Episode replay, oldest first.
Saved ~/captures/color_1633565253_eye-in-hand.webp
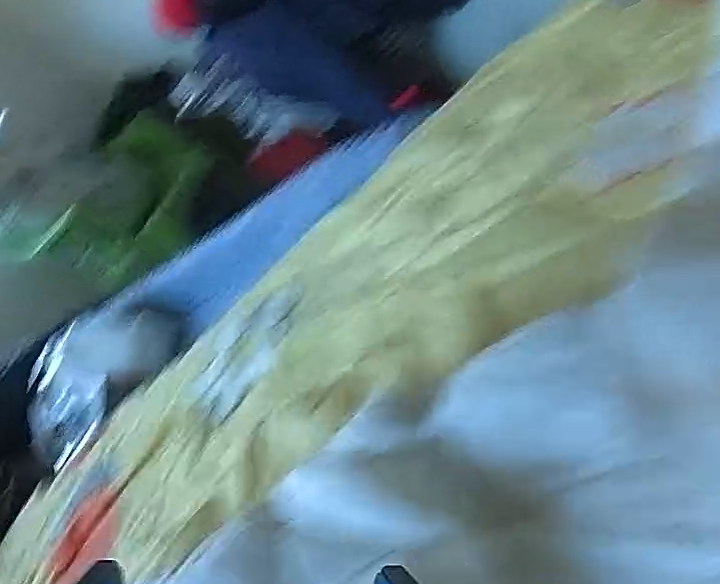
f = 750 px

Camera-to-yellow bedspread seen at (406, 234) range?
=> 43.2 cm
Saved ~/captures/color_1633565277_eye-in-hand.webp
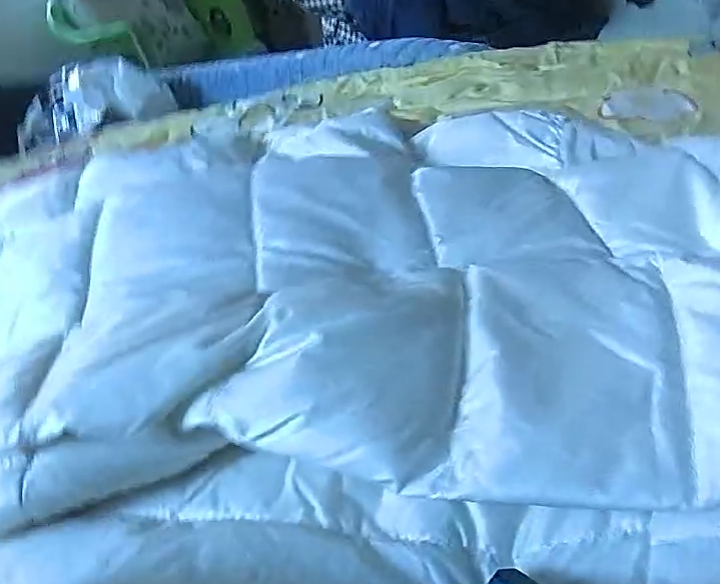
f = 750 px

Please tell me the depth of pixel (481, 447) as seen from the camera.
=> 15.0 cm
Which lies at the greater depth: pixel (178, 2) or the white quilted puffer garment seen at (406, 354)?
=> pixel (178, 2)
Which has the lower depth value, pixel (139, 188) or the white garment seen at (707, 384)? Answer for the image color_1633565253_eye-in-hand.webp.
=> the white garment seen at (707, 384)
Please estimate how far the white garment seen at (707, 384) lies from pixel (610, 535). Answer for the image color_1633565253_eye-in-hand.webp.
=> 5.0 cm
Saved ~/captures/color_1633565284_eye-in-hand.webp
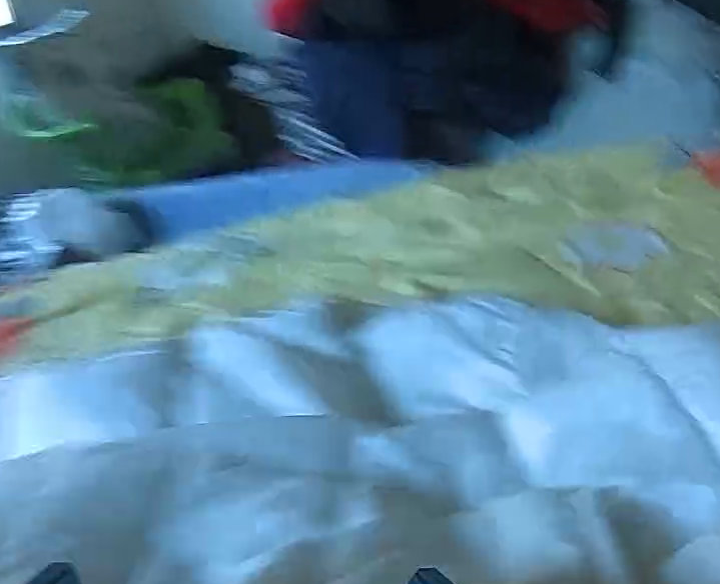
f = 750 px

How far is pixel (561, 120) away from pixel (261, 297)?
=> 111.3 cm
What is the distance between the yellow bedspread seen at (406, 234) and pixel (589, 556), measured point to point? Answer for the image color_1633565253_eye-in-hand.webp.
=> 26.1 cm
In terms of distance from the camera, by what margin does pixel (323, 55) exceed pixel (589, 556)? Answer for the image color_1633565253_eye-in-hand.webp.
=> 105.1 cm
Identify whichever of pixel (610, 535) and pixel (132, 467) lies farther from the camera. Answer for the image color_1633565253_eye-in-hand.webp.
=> pixel (132, 467)
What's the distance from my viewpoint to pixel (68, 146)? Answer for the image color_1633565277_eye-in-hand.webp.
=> 64.2 cm
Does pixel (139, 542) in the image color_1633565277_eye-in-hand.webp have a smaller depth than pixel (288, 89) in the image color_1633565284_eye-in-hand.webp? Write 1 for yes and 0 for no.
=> 1
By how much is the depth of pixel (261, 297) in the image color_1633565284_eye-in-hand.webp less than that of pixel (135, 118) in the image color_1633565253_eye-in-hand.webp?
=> 179.6 cm
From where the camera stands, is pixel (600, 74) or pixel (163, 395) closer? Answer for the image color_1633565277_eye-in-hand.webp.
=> pixel (163, 395)
